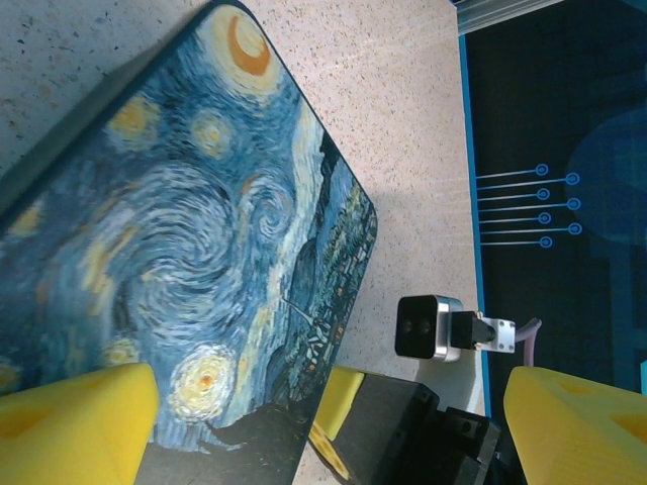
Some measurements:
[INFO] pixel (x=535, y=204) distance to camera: 61 centimetres
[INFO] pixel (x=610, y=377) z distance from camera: 57 centimetres
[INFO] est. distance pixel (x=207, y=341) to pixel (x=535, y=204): 61 centimetres
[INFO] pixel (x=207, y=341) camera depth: 12 centimetres
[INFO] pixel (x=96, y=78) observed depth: 17 centimetres
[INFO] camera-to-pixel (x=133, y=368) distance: 9 centimetres
